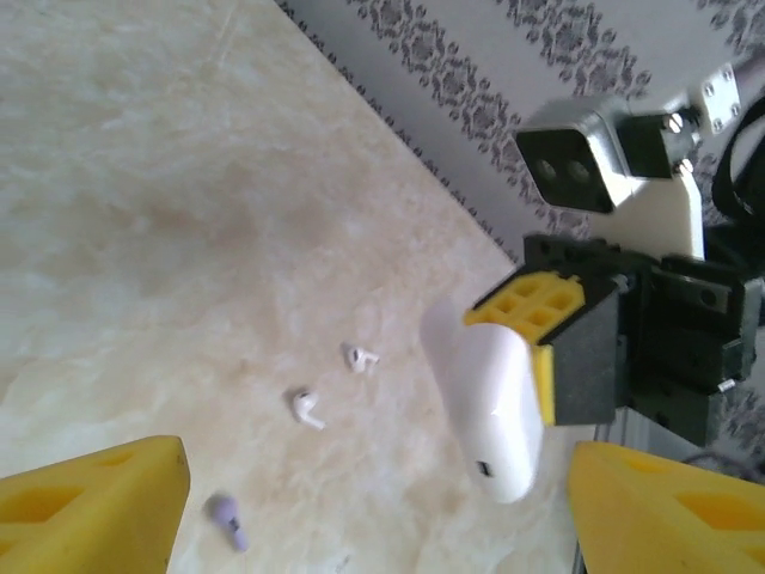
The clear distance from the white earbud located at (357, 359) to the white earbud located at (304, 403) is 1.8 inches.
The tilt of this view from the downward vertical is 47 degrees.
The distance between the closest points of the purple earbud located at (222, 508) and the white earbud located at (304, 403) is 2.8 inches.
